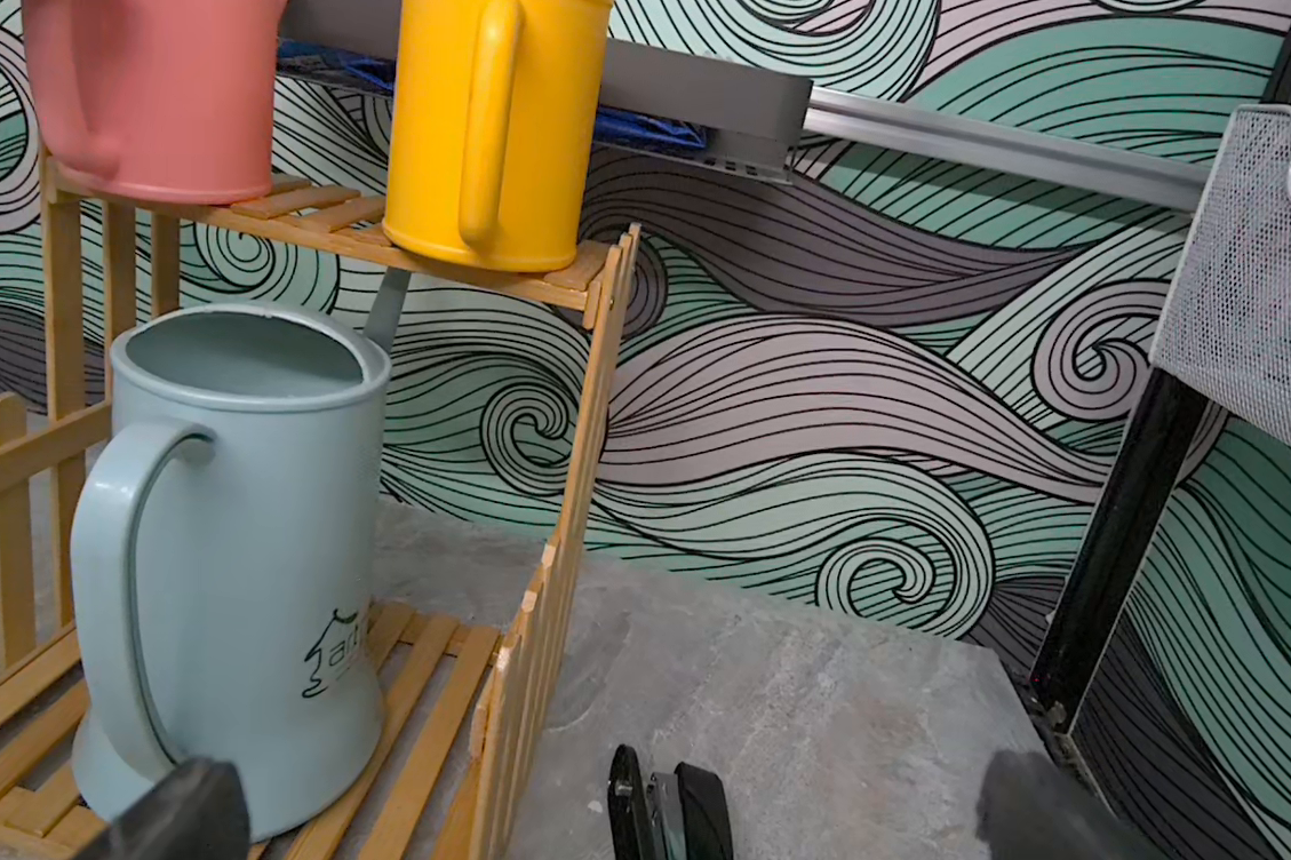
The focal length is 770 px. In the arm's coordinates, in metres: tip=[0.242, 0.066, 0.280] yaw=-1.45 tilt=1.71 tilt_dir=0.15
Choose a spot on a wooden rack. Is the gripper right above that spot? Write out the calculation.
Wooden rack: at (384, 820)
Going straight down, the gripper lands: below the picture
Error right in the picture ~ -0.064 m
Error up in the picture ~ 0.216 m
Picture right, in the arm's axes = (cos(yaw), sin(yaw)) = (cos(-1.45), sin(-1.45)) = (0.121, -0.993)
Picture up, in the arm's axes = (-sin(yaw), cos(yaw)) = (0.993, 0.121)
Move = error right * picture right + error up * picture up = -0.064 * (0.121, -0.993) + 0.216 * (0.993, 0.121) = (0.207, 0.090) m
New position = tip + move = (0.242, 0.066) + (0.207, 0.090) = (0.449, 0.156) m
Length of the move = sqrt(0.207**2 + 0.090**2) = 0.226 m
Lined up (within 0.02 m)? 0.226 >= 0.02, so no
